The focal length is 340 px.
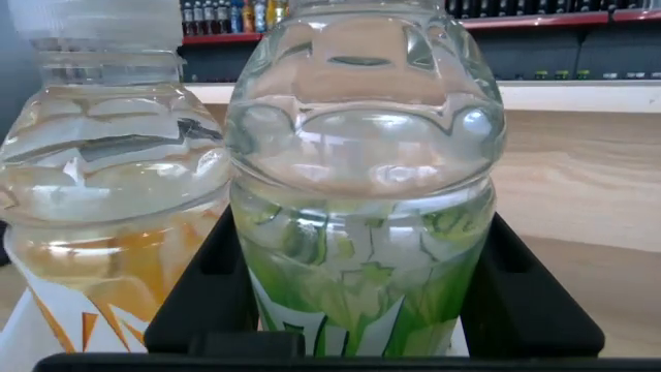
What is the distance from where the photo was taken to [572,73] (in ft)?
5.632

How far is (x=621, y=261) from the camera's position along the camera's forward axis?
376 millimetres

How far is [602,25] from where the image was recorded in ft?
5.176

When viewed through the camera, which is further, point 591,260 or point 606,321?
point 591,260

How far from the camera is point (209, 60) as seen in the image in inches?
82.95

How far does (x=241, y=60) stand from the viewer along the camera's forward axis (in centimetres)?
204.9

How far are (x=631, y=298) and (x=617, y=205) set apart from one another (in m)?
0.094

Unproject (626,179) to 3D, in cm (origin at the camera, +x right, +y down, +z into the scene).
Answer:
(30.4, -0.4, 35.4)

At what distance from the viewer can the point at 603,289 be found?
13.88 inches

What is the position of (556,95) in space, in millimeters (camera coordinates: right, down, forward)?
(179, -71, 273)

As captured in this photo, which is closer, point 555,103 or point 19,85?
point 555,103

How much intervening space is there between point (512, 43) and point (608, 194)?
5.559ft

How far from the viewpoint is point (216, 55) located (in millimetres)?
2077

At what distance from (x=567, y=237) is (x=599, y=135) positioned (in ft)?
0.385

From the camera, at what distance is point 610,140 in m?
0.345

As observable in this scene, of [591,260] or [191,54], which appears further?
[191,54]

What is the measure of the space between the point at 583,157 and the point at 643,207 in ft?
0.259

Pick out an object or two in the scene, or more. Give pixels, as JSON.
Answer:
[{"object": "orange bottle", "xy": [114, 207]}, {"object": "green bottle", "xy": [368, 223]}]
